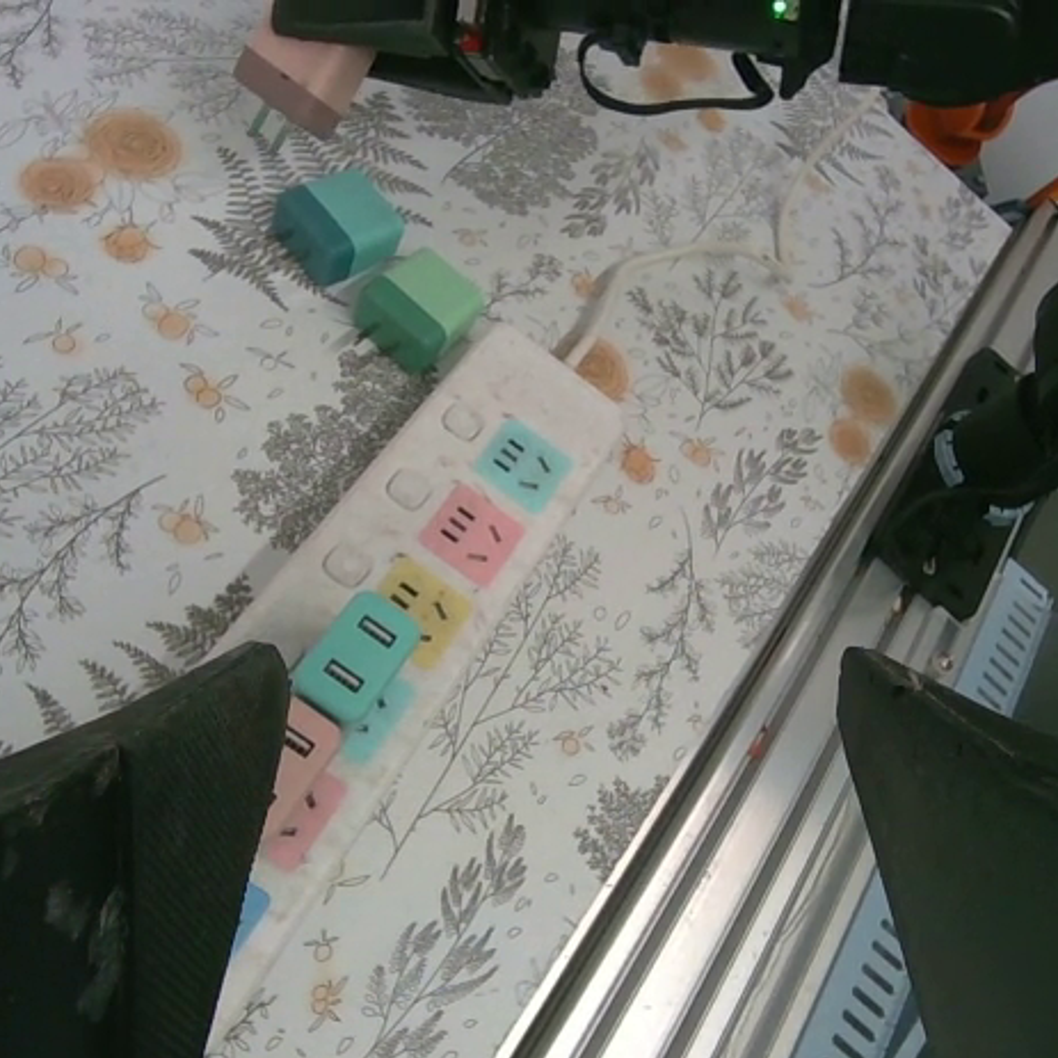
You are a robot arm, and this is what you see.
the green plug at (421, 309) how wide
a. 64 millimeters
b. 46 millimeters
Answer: b
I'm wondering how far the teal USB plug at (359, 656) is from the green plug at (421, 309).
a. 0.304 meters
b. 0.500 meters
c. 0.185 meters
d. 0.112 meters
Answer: c
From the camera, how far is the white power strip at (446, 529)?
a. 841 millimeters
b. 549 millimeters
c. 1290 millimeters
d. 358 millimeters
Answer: d
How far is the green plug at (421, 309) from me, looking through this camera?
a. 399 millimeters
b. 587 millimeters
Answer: a
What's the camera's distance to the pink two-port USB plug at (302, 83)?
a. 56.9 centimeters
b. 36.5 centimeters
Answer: b
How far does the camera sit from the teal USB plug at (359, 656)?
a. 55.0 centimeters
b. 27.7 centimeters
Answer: b
